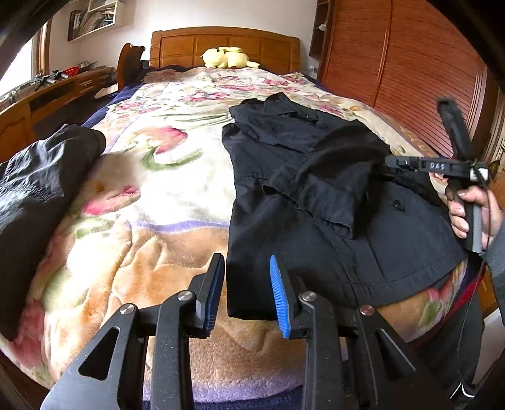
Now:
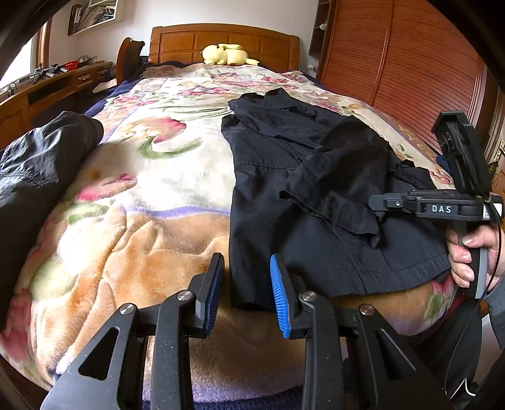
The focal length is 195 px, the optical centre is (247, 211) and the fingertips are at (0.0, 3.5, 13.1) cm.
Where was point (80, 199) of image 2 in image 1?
[87, 213]
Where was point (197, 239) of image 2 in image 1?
[198, 253]
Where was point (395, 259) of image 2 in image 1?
[389, 269]
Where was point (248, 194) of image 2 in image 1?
[247, 206]
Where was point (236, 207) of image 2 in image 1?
[236, 219]
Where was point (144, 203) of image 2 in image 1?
[148, 218]
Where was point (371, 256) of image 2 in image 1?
[366, 267]
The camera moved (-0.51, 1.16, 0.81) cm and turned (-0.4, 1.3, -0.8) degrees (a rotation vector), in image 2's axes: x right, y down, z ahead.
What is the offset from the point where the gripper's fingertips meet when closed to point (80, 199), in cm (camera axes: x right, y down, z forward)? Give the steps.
Same point in image 1: (87, 213)
Lens distortion: too large to triangulate
Depth by eye ≈ 15.8 cm
Right of the camera ≈ -18.6 cm
Down from the camera ≈ -1.4 cm
From the fingertips = (right, down, depth) − fingertips = (-18.6, -1.4, 15.8) − (0.0, 3.5, 13.1) = (-18.6, -4.9, 2.7) cm
Between the fingers? no
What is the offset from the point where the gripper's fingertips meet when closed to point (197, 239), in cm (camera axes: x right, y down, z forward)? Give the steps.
Same point in image 1: (198, 253)
Lens distortion: too large to triangulate
Depth by eye ≈ 14.5 cm
Right of the camera ≈ -3.9 cm
Down from the camera ≈ 2.1 cm
From the fingertips = (right, down, depth) − fingertips = (-3.9, 2.1, 14.5) − (0.0, 3.5, 13.1) = (-3.9, -1.4, 1.4) cm
Between the fingers? no
